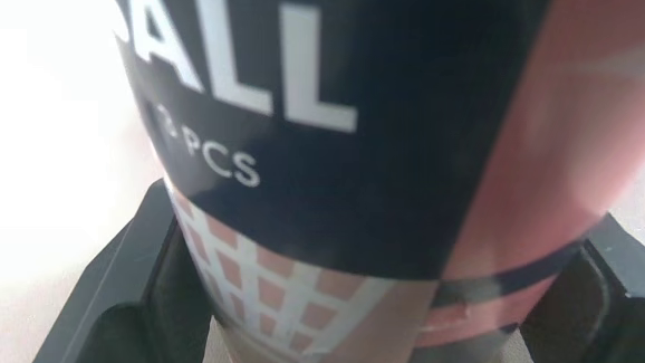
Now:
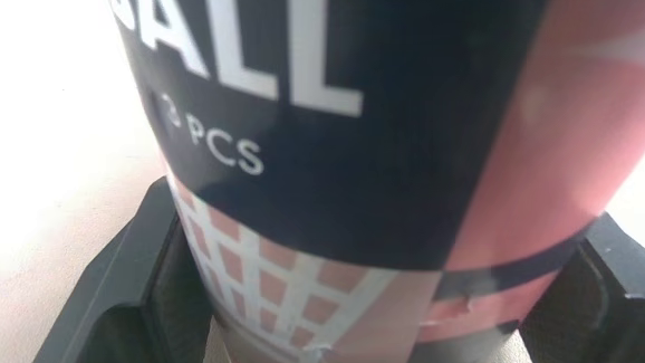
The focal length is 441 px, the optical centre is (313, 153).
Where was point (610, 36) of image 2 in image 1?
moved
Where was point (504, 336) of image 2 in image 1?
on the gripper
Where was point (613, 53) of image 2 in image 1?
moved
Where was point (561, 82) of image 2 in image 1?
moved
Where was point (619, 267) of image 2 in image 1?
on the gripper
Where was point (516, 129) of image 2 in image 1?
moved
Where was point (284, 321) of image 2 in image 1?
moved
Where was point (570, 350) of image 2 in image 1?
on the gripper
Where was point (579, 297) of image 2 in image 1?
on the gripper
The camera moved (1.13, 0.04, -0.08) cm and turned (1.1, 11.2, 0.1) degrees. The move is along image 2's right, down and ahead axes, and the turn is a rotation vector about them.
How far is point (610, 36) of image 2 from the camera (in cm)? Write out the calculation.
Same point in image 1: it moved, so can't triangulate
Depth by eye ≈ 3.9 cm
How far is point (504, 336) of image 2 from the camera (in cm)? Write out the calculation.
Same point in image 1: it moves with the camera, so can't triangulate
Depth by eye ≈ 6.4 cm
